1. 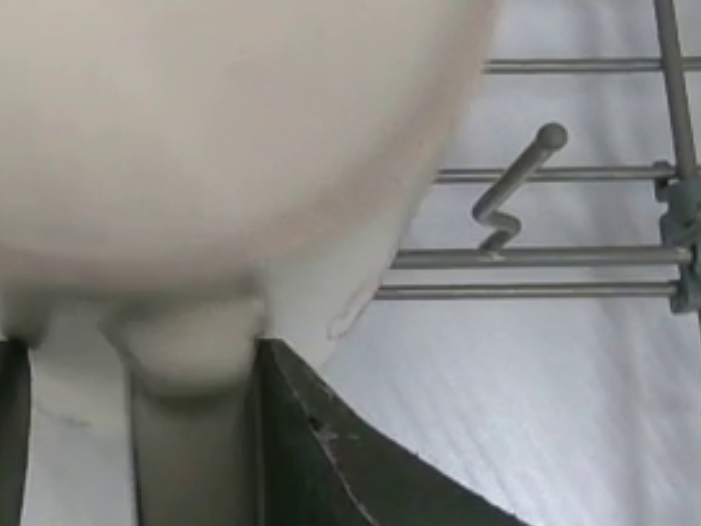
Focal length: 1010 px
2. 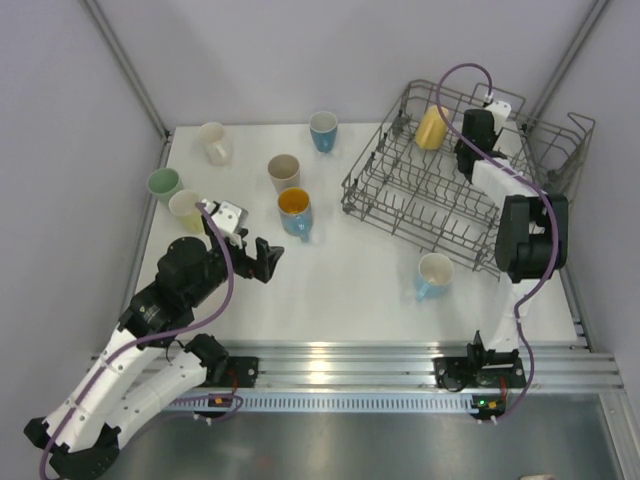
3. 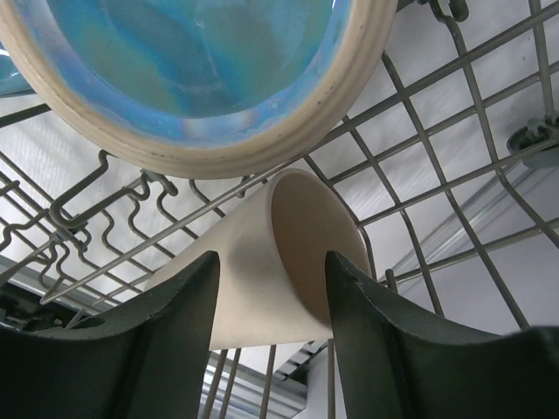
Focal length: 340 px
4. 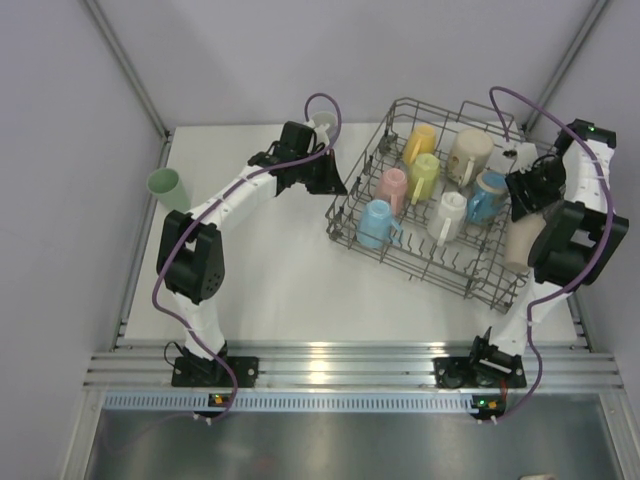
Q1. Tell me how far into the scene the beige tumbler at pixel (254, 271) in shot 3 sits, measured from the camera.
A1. 14.6 centimetres.

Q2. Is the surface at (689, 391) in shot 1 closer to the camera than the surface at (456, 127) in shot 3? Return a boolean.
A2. False

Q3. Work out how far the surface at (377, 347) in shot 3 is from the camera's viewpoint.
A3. 7.3 centimetres.

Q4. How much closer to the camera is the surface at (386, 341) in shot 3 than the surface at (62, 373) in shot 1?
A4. 7.5 centimetres.

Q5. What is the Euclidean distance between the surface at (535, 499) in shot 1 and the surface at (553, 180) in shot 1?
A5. 8.3 centimetres.

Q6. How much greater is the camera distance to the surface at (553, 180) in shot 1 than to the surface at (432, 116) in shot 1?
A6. 15.5 centimetres.

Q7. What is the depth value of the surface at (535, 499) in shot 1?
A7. 26.5 centimetres.

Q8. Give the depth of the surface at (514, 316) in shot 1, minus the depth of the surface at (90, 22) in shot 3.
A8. 20.6 centimetres.

